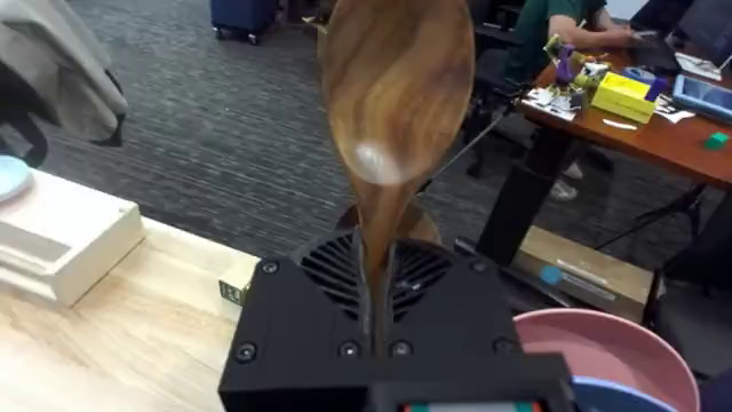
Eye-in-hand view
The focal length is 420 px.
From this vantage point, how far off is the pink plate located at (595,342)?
0.33 m.

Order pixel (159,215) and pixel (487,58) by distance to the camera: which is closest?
Pixel (159,215).

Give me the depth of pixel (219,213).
1.85 m.

